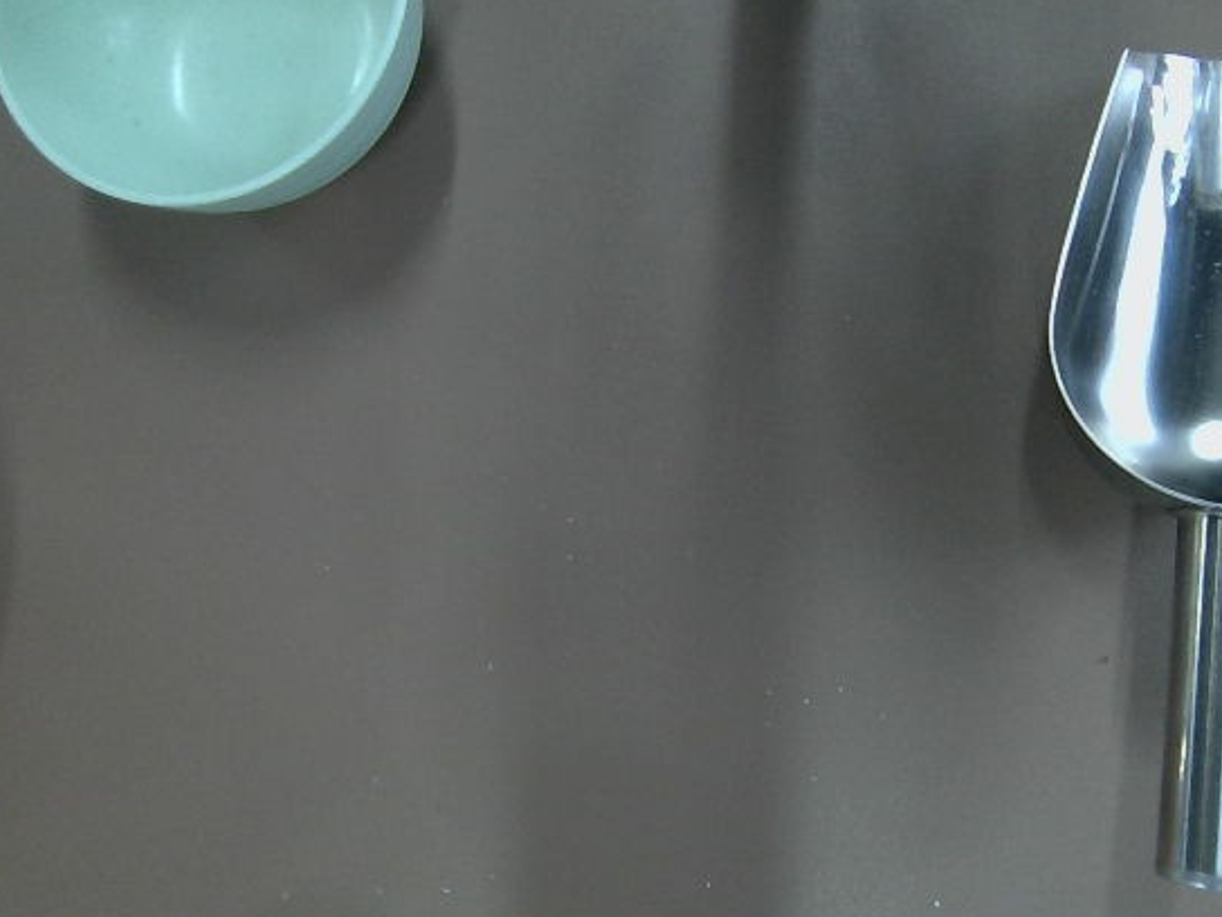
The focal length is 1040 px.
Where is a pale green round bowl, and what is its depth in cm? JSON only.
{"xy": [198, 61], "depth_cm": 35.4}
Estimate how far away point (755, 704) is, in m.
0.327
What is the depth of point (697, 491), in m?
0.334
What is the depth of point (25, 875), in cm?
35.4
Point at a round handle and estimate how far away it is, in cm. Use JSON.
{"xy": [1207, 702], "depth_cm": 26.4}
